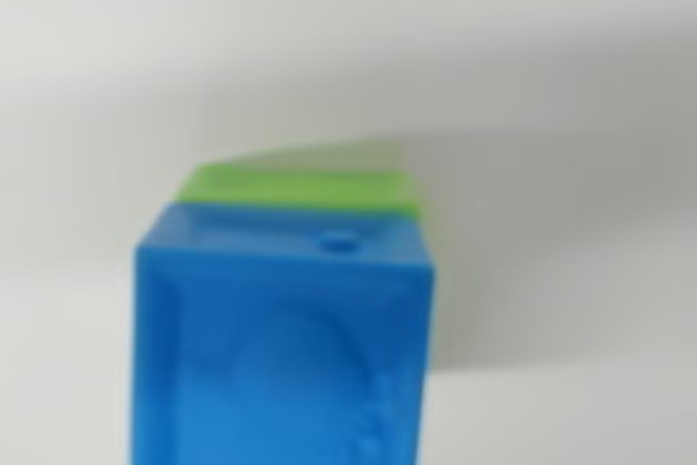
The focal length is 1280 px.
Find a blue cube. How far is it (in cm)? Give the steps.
Pixel: (284, 319)
Opposite edges: (134, 359), (424, 376)
Size in pixels = sqrt((424 - 134)**2 + (376 - 359)**2) = 290 px
Real size ~ 5.3 cm
Depth = focal length * real size / size in pixels = 1280 * 5.3 / 290 = 23.4 cm
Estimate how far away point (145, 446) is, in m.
0.239
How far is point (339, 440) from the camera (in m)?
0.239
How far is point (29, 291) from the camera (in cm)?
33.8
